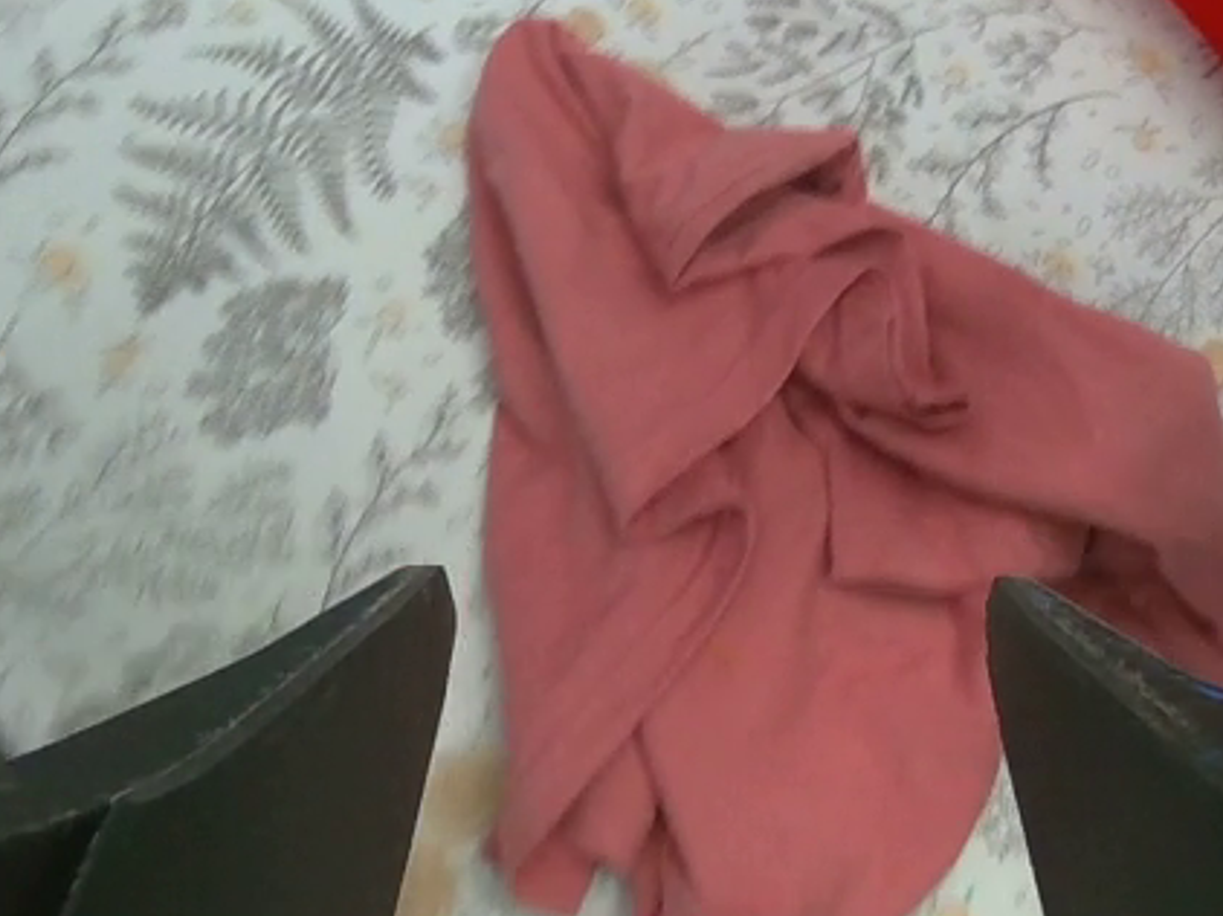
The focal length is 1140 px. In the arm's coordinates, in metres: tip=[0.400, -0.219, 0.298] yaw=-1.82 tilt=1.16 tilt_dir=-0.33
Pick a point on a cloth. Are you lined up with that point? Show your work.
Cloth: pixel (789, 418)
Spot straight below the gripper: (595, 710)
Offset right in the image ≈ 0.065 m
Offset up in the image ≈ 0.102 m
Image right, in the arm's axes = (cos(yaw), sin(yaw)) = (cos(-1.82), sin(-1.82)) = (-0.247, -0.969)
Image up, in the arm's axes = (-sin(yaw), cos(yaw)) = (0.969, -0.247)
Move = offset right × image right + offset up × image up = 0.065 × (-0.247, -0.969) + 0.102 × (0.969, -0.247) = (0.083, -0.088) m
Target = tip + move = (0.400, -0.219) + (0.083, -0.088) = (0.483, -0.307) m
Distance to move = √(0.083² + (-0.088)²) = 0.121 m
Lined up (within 0.02 m)? 0.121 ≥ 0.02, so no
